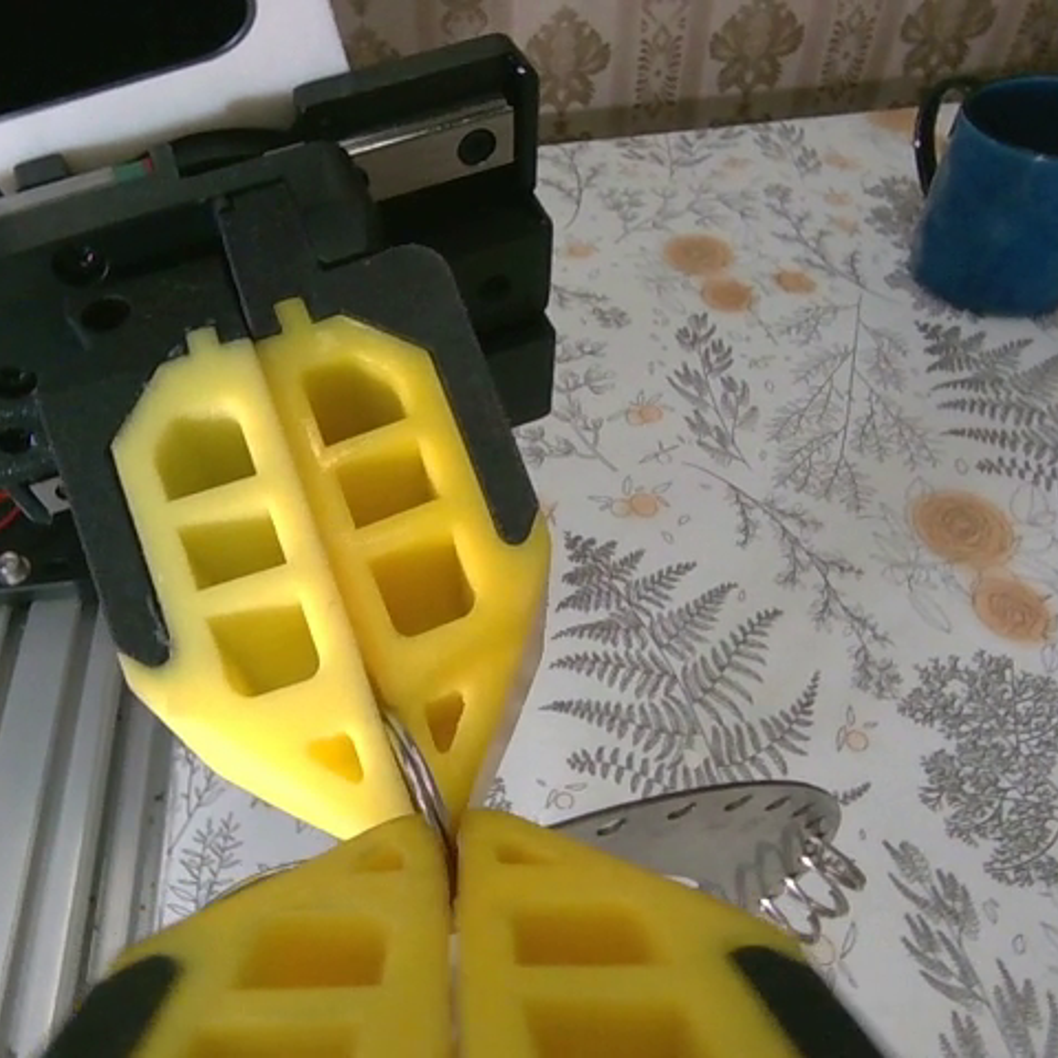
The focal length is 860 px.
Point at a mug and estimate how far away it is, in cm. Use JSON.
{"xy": [1034, 186], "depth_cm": 38.0}
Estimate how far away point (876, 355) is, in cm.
42.3
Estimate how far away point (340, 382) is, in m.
0.107
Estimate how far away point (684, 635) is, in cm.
32.9
